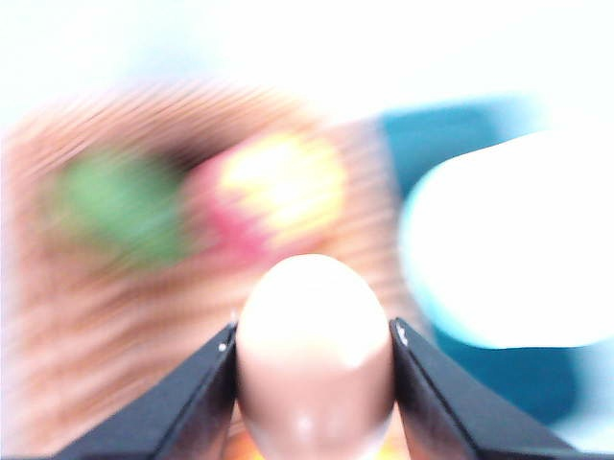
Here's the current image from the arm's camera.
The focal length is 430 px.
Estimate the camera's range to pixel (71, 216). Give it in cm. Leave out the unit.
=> 24.2
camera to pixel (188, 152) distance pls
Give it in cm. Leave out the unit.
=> 27.4
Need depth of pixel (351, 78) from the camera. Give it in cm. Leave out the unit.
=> 39.2
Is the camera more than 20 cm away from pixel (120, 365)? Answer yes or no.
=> yes
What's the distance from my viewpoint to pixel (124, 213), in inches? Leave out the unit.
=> 9.7
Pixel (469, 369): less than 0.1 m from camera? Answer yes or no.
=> no
